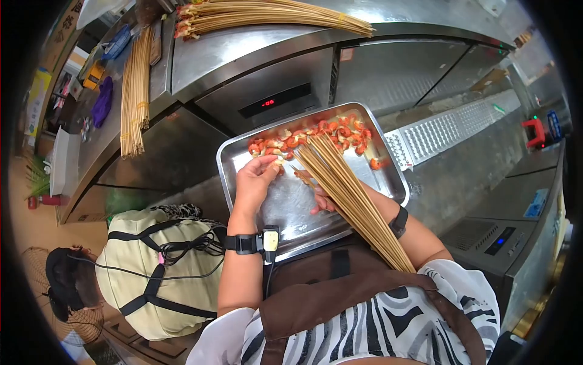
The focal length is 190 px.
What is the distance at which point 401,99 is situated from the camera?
3.315 ft

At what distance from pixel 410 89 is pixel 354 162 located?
99.7 centimetres

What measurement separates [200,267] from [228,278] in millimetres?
212

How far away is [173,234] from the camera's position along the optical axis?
41.2 centimetres

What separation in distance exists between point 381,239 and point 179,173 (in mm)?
1218

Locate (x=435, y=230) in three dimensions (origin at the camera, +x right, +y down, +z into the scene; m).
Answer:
(0.855, 0.323, 0.845)

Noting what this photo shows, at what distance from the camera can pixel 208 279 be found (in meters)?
0.426

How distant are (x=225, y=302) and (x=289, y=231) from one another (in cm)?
21.1

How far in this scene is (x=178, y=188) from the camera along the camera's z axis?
44.94 inches

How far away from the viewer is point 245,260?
303mm

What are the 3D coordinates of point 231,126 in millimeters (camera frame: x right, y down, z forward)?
(-188, -151, 532)

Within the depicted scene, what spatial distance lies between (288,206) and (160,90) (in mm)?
387

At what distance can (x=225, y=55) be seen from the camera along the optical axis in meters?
0.287

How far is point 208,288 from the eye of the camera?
0.414 m

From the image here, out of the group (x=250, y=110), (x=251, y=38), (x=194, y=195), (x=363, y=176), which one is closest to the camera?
(x=251, y=38)

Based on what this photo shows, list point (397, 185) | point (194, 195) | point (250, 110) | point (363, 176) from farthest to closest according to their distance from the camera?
point (194, 195)
point (250, 110)
point (363, 176)
point (397, 185)

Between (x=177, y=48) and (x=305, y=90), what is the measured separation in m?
0.378

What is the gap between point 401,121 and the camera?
101.6cm

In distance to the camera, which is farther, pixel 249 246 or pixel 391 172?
pixel 391 172

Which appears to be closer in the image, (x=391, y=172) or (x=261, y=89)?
(x=391, y=172)

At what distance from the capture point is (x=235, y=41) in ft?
0.947

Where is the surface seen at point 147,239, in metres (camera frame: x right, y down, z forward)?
(-0.358, 0.153, 0.334)

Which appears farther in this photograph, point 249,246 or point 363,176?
point 363,176
